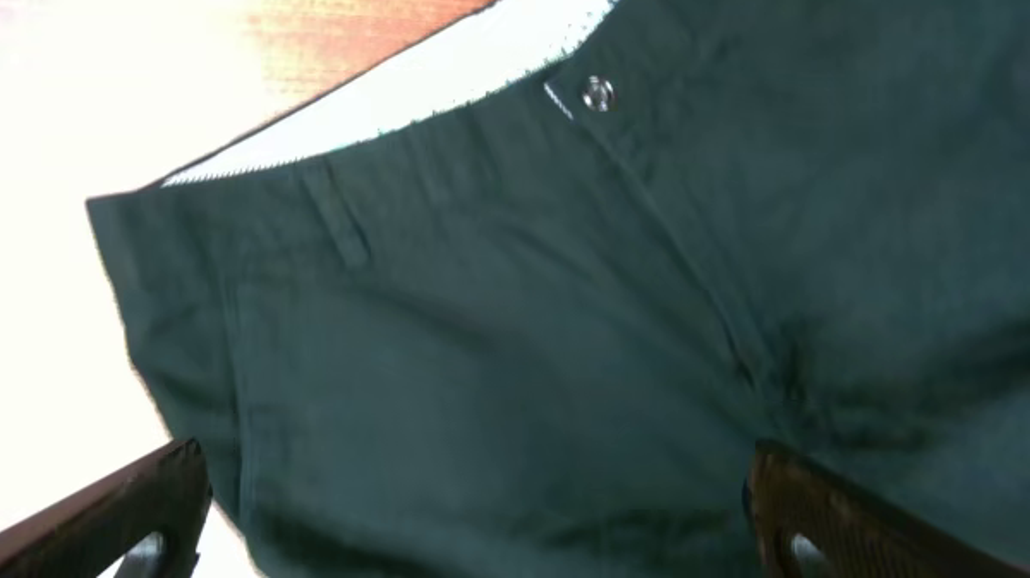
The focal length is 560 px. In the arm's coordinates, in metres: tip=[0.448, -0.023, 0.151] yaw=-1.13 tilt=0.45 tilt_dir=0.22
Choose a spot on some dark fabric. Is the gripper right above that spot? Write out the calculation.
Dark fabric: pixel (486, 321)
Going straight down, the gripper lands at: (441, 339)
Gap right in the image ≈ 0.020 m
Gap up in the image ≈ 0.008 m
Image right, in the arm's axes = (cos(yaw), sin(yaw)) = (cos(-1.13), sin(-1.13)) = (0.427, -0.904)
Image up, in the arm's axes = (-sin(yaw), cos(yaw)) = (0.904, 0.427)
Move = gap right × image right + gap up × image up = 0.020 × (0.427, -0.904) + 0.008 × (0.904, 0.427) = (0.016, -0.015) m
Goal = tip + move = (0.448, -0.023) + (0.016, -0.015) = (0.464, -0.038) m
Length of the move = √(0.016² + (-0.015)²) = 0.022 m
Lined up (within 0.02 m)? 0.022 ≥ 0.02, so no
